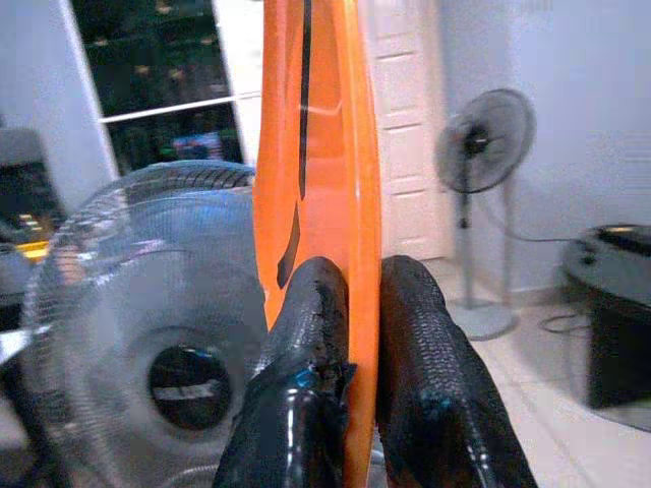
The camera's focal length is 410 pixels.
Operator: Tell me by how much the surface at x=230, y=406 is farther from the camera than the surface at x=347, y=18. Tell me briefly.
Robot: Estimated 32.0cm.
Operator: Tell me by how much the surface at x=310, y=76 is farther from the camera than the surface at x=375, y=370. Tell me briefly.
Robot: Estimated 5.6cm.
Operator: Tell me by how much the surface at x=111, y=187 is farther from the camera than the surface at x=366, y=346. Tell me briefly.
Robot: Estimated 36.5cm.
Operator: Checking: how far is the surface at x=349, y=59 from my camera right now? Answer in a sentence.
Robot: It's about 6.9cm away.
